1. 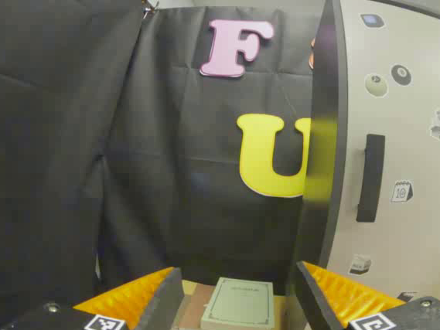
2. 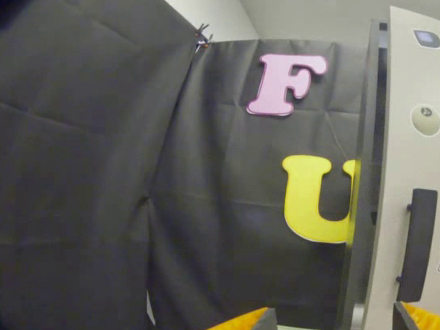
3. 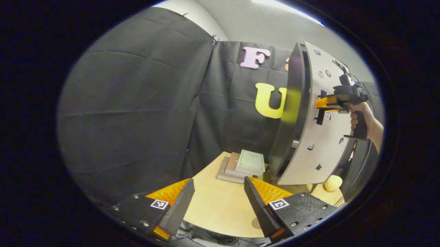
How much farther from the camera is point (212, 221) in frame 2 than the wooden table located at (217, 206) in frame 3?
56.9 centimeters
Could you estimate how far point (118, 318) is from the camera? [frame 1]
8.5 centimeters
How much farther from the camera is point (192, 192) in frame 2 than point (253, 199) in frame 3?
90.3 centimeters
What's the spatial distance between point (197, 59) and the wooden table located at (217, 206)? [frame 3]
124.7 centimeters
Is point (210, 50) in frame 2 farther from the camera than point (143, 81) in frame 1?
Yes
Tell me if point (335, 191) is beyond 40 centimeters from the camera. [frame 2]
Yes
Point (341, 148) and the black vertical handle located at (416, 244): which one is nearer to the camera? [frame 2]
The black vertical handle located at (416, 244)
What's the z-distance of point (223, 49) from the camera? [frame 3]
95.9 centimeters
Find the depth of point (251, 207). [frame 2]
90.1 centimeters
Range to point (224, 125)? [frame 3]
99.2 centimeters
